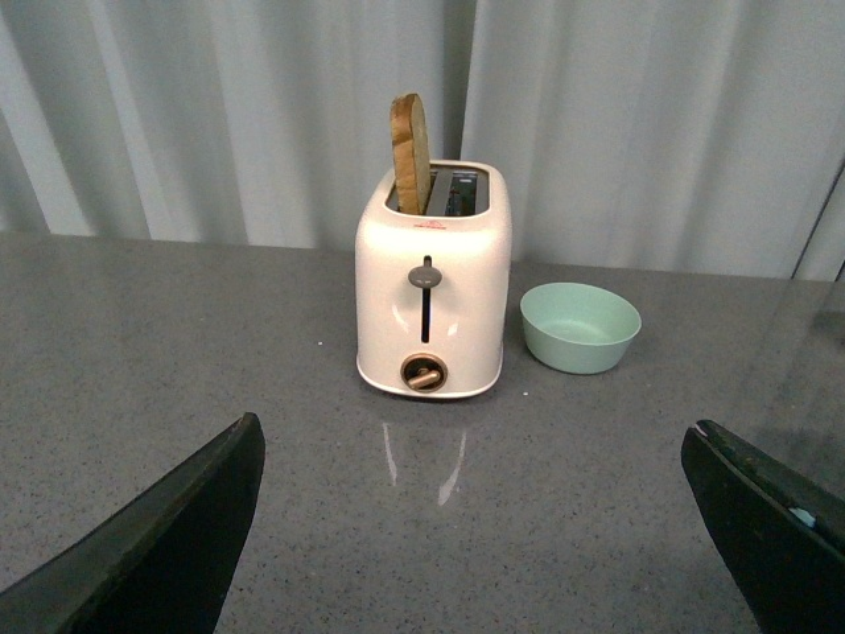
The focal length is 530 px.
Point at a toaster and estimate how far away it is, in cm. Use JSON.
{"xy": [432, 271], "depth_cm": 38.1}
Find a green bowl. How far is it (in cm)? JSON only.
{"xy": [582, 326], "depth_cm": 58.6}
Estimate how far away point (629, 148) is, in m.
0.645
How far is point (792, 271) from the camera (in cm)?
71.2
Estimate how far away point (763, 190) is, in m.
0.655
